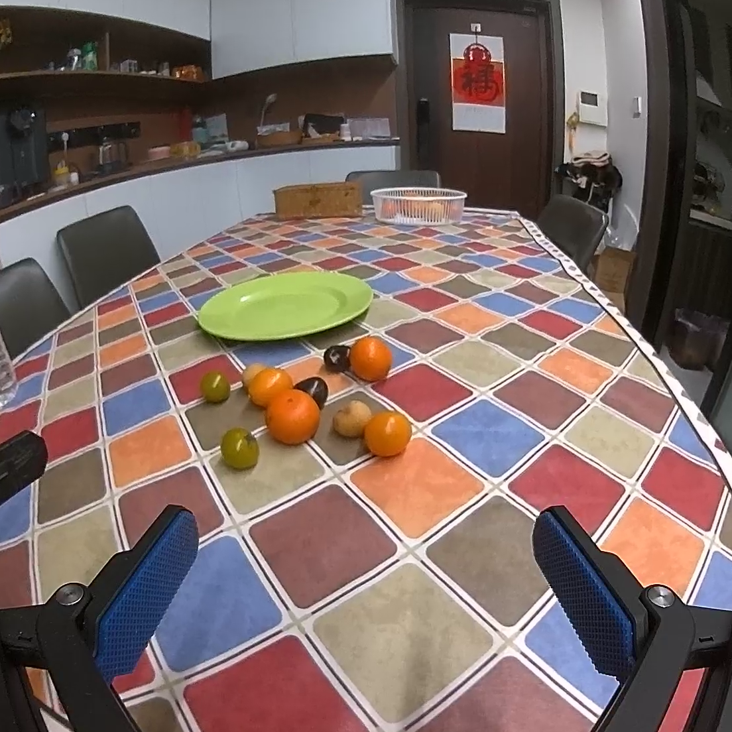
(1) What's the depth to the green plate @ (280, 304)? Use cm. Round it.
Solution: 53 centimeters
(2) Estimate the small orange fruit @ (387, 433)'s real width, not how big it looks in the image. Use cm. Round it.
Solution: 3 centimeters
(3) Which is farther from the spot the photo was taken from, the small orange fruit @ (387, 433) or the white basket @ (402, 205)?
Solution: the white basket
